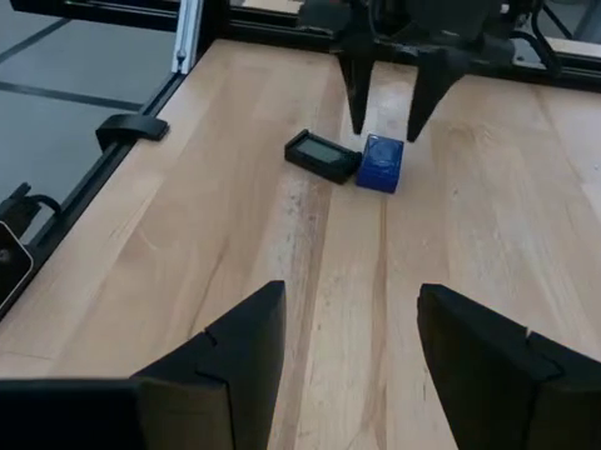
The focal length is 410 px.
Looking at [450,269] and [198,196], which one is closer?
[450,269]

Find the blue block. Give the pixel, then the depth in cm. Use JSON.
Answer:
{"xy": [381, 163], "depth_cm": 34.9}

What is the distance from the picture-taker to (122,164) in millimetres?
354

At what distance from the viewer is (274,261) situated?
0.951 ft

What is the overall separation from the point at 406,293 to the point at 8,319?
0.25 metres

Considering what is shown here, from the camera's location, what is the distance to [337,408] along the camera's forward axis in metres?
0.22

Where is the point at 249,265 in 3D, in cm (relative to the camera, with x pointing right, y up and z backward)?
(-3.5, -2.9, -28.7)

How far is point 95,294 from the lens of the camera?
10.38 inches

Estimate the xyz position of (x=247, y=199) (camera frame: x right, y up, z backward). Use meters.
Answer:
(-0.043, 0.021, -0.333)

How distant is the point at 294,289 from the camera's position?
10.82 inches

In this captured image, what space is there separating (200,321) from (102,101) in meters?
2.04

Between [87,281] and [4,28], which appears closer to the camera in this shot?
[87,281]

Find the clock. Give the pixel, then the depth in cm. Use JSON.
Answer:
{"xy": [322, 153], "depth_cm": 36.3}

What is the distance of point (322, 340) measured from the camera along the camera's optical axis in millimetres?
250

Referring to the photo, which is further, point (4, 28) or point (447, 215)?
point (4, 28)

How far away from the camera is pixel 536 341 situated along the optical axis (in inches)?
2.71

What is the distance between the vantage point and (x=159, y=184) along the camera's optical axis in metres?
0.34

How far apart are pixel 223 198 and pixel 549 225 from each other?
272 mm

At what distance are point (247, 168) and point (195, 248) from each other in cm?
9.7
